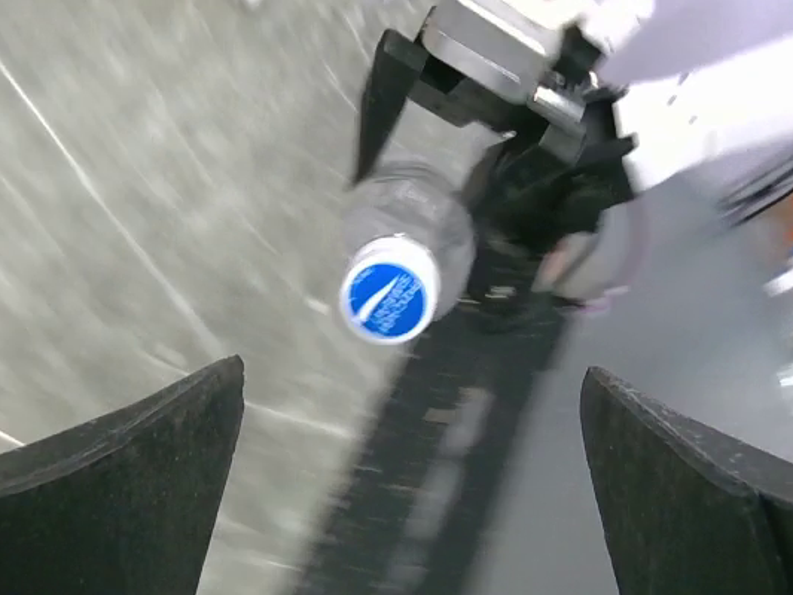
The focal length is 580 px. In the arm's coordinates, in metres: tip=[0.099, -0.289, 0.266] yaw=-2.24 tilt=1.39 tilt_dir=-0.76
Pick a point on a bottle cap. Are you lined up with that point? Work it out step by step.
Bottle cap: pixel (389, 292)
Spot straight below the gripper: (231, 509)
Error right in the picture ≈ -0.001 m
Error up in the picture ≈ 0.034 m
Picture right, in the arm's axes = (cos(yaw), sin(yaw)) = (cos(-2.24), sin(-2.24)) = (-0.620, -0.784)
Picture up, in the arm's axes = (-sin(yaw), cos(yaw)) = (0.784, -0.620)
Move = error right × picture right + error up × picture up = -0.001 × (-0.620, -0.784) + 0.034 × (0.784, -0.620) = (0.027, -0.020) m
Target = tip + move = (0.099, -0.289) + (0.027, -0.020) = (0.126, -0.309) m
Length of the move = √(0.027² + (-0.020)²) = 0.034 m
Lined up (within 0.02 m)? 0.034 ≥ 0.02, so no
